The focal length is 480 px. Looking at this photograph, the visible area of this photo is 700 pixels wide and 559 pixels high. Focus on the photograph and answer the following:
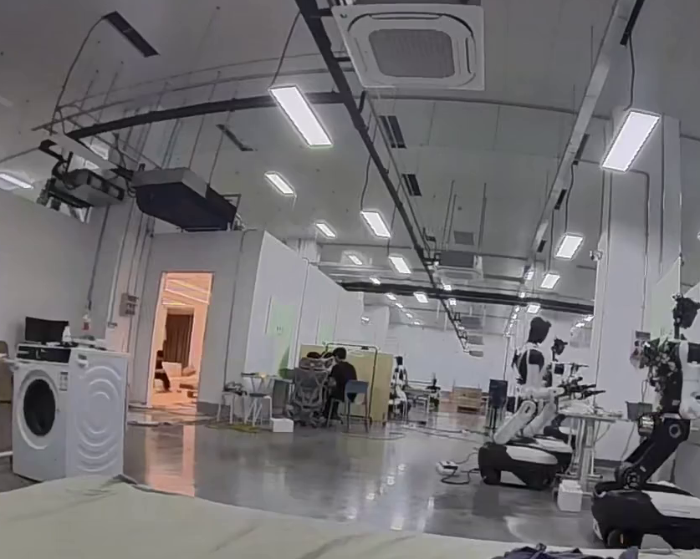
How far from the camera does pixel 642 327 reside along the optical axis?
5582 mm

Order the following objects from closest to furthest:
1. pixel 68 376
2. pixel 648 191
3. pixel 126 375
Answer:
pixel 68 376 < pixel 126 375 < pixel 648 191

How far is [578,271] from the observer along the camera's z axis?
803.4 cm

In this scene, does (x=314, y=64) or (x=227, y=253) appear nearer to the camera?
(x=314, y=64)

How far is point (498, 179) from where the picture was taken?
27.705 feet

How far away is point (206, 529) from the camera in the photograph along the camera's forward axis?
2.967 feet

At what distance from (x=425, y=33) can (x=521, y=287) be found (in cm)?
618.2

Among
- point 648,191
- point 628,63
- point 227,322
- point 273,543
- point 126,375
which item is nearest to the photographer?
point 273,543

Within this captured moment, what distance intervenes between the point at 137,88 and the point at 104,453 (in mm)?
6695

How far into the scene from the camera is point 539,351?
4002mm

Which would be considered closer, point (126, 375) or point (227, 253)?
point (126, 375)

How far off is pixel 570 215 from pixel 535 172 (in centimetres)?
100.3

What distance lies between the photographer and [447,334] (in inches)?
327.96

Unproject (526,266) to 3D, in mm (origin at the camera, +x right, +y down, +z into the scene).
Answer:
(3256, -336, 8574)

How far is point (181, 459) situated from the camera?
412.3cm

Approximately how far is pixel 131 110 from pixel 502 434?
26.174ft

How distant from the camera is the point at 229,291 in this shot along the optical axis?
806.9cm

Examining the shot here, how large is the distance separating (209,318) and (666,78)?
7.788 meters

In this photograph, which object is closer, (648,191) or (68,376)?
(68,376)

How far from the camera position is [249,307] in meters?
7.905

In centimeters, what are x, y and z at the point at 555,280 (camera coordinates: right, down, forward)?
(370.4, -9.5, 819.1)

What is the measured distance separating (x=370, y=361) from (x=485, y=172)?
3.951 metres

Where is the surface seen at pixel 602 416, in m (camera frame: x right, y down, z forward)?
(2.046, 1.063, 3.369)
